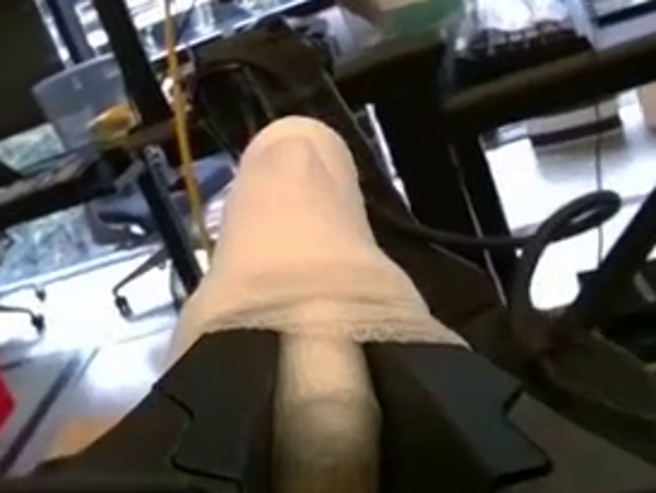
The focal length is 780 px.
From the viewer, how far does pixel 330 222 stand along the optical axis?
112 millimetres

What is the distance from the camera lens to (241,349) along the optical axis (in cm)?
8.4

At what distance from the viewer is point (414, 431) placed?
0.08 m

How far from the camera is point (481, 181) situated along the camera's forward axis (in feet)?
3.93

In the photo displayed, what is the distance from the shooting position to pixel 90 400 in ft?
8.64

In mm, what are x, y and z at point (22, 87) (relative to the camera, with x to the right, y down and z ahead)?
(-1349, -698, 3254)

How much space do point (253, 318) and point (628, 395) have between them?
205mm

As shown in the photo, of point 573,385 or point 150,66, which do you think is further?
point 150,66

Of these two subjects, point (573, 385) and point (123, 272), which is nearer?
point (573, 385)

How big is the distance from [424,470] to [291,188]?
2.10 inches

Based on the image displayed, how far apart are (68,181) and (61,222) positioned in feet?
5.46

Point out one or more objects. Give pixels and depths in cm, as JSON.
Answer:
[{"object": "bandage", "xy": [296, 275], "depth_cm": 10.1}]

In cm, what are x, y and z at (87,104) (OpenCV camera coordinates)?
(-99.3, -58.3, 307.8)

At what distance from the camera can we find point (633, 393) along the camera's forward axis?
26.8cm

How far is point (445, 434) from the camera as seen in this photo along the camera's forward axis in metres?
0.07

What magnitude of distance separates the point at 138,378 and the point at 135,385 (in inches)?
2.10

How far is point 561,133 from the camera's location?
339.3 cm

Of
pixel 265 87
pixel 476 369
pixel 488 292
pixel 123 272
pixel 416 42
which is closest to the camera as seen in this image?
pixel 476 369
